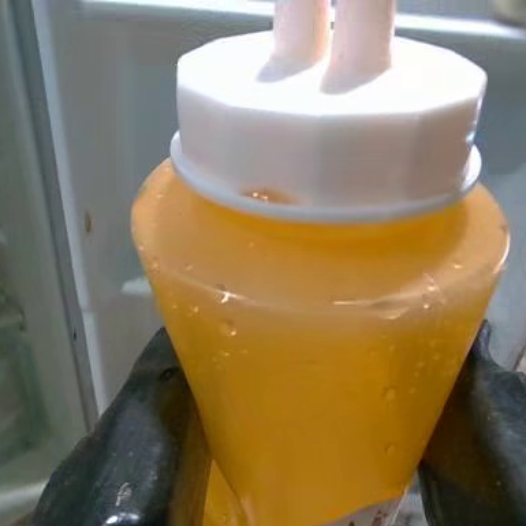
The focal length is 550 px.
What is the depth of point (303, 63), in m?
0.06
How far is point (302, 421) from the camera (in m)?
0.07
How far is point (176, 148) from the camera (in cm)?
6.6
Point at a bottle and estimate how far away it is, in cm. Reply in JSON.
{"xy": [321, 238], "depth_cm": 6.0}
